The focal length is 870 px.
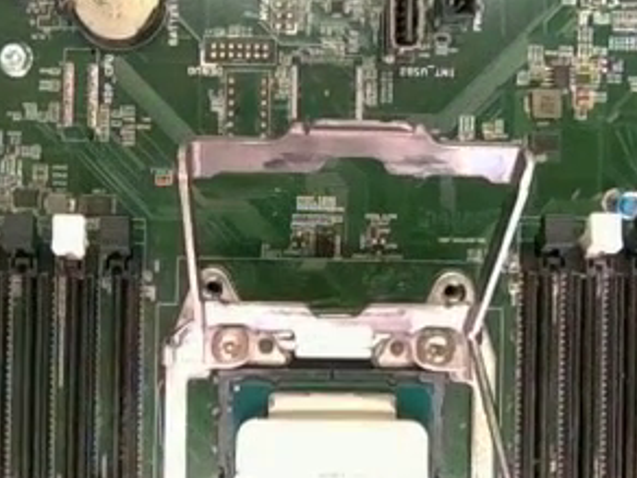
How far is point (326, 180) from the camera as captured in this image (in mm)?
201

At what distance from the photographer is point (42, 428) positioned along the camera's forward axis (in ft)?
0.64

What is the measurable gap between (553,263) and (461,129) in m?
0.04

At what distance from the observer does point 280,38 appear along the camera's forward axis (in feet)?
0.66

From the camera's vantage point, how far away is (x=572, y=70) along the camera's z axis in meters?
0.20

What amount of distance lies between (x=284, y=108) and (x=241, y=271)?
39 millimetres

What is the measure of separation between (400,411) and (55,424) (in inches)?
3.10

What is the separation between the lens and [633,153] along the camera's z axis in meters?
0.20

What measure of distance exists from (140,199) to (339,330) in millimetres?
55

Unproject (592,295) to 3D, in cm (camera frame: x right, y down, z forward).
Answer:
(6.2, 1.3, 20.0)

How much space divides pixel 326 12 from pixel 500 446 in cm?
10.8

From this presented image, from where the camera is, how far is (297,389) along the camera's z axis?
0.20 metres

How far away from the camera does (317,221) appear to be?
0.20 metres

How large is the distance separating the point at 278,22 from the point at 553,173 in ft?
0.24

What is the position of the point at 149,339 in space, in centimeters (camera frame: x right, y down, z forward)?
(-3.9, 2.3, 19.9)

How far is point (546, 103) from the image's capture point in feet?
0.66

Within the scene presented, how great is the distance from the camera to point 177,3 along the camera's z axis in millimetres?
199

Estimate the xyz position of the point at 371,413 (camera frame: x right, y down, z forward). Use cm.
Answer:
(1.2, 3.9, 19.7)
